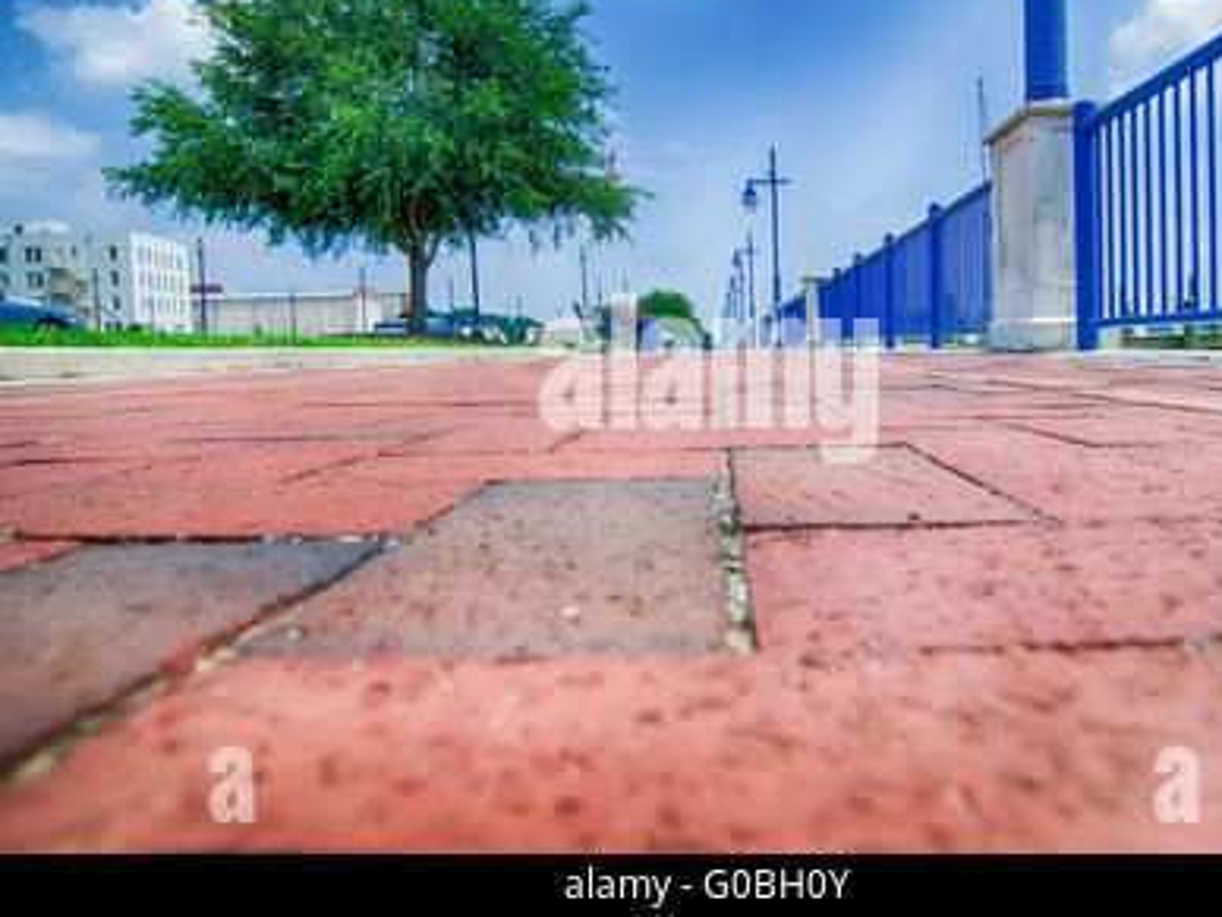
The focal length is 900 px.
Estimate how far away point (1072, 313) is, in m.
4.184
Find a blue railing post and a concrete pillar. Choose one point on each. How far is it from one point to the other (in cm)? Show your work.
Blue railing post: pixel (1088, 228), depth ≈ 402.0 cm
Concrete pillar: pixel (1034, 231), depth ≈ 419.3 cm
Gap in the image plane ≈ 17.8 cm
Depth gap = 419.3 − 402.0 = 17.3 cm
Distance = √(gap in the image plane² + depth gap²) = √(17.8² + 17.3²) = 24.8 cm
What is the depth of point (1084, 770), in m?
0.927
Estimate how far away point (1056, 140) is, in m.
4.154
